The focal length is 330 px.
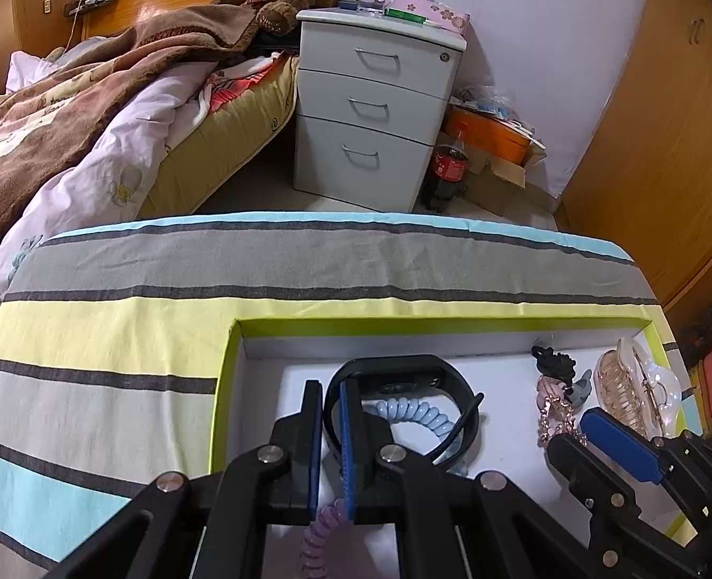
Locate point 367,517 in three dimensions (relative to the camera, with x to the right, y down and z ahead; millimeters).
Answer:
(4, 53, 63)

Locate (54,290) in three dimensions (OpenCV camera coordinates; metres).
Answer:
(-0.189, -0.003, 0.139)

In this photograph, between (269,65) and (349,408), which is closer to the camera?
(349,408)

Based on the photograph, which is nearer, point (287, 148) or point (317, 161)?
point (317, 161)

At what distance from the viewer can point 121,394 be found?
0.12m

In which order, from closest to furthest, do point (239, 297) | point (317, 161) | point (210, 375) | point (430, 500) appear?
point (430, 500)
point (210, 375)
point (239, 297)
point (317, 161)

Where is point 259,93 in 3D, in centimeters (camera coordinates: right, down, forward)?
(-21.7, -46.6, 64.3)

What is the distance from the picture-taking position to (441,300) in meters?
0.18

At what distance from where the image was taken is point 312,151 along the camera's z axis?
88.2cm

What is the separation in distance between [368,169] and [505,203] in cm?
53.9

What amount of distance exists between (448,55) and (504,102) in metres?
0.49

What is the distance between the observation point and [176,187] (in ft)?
1.64

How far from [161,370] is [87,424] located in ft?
0.16

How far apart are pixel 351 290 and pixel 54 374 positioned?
0.567 ft

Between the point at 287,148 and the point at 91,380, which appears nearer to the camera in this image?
the point at 91,380

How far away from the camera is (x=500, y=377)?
0.15 metres

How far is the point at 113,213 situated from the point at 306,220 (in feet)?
1.02

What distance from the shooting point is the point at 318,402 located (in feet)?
0.34

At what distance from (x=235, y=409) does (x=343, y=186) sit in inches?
36.31

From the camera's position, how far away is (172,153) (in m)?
0.47

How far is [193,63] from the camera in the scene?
0.50 metres

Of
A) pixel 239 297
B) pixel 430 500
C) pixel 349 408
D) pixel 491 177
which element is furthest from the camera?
pixel 491 177

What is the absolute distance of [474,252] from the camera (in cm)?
21.0
